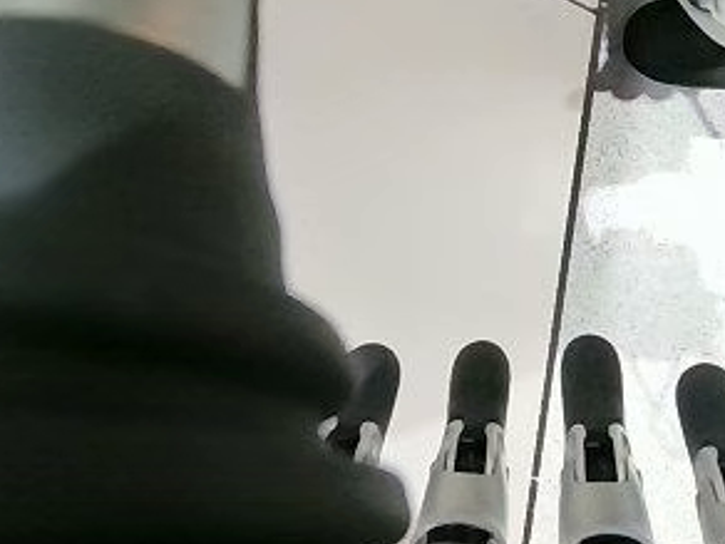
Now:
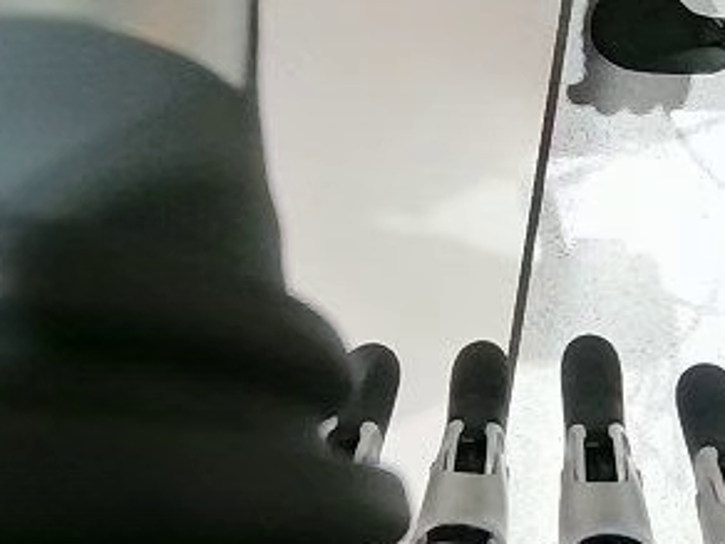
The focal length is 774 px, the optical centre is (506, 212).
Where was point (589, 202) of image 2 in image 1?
[622, 215]
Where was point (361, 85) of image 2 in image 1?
[410, 122]
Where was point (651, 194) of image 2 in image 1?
[683, 207]
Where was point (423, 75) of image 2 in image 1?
[465, 107]
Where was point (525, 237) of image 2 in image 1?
[560, 250]
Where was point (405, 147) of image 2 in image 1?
[450, 175]
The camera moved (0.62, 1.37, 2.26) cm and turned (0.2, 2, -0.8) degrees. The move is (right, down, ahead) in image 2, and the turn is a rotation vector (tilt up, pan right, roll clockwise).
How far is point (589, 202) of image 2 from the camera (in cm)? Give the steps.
Match in image 1: (622, 215)
Lens distortion: small
Corrected for the turn = (622, 215) rotated by (-0.2, -2, 0.8) degrees = (594, 219)
Shift in y = 219 - 202 = 17 px
Pixels from centre = 219 - 212 = 7 px
Depth = (focal length × move down - pixels from centre × move ahead) / shift = (774 × 1.37 - 7 × 2.26) / 17 = (1060.38 - 15.82) / 17 = 1044.56 / 17 = 61.4 cm
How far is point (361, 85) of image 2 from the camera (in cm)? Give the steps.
Match in image 1: (410, 122)
Lens distortion: small
Corrected for the turn = (410, 122) rotated by (-0.2, -2, 0.8) degrees = (384, 123)
Shift in y = 123 - 85 = 38 px
Pixels from centre = 123 - 212 = -89 px
Depth = (focal length × move down - pixels from centre × move ahead) / shift = (774 × 1.37 - (-89) × 2.26) / 38 = (1060.38 - (-201.14)) / 38 = 1261.52 / 38 = 33.2 cm
